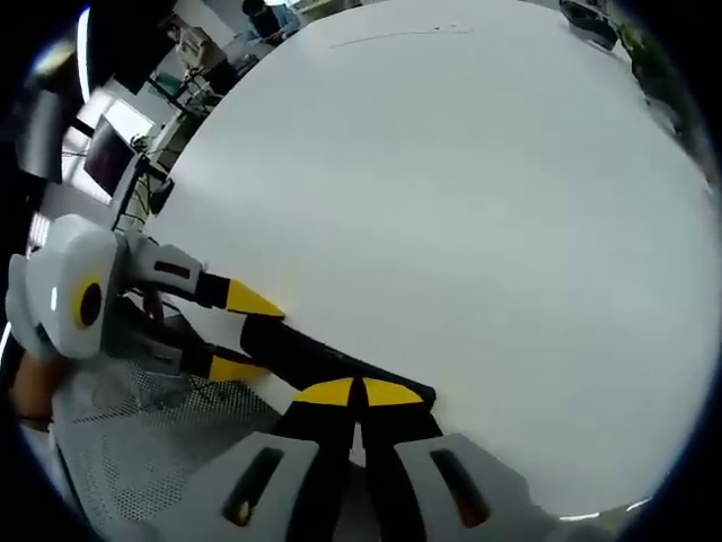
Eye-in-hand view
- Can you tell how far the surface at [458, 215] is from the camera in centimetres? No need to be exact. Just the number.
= 15
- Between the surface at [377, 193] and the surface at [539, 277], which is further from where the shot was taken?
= surface at [377, 193]
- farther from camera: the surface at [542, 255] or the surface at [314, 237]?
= surface at [314, 237]
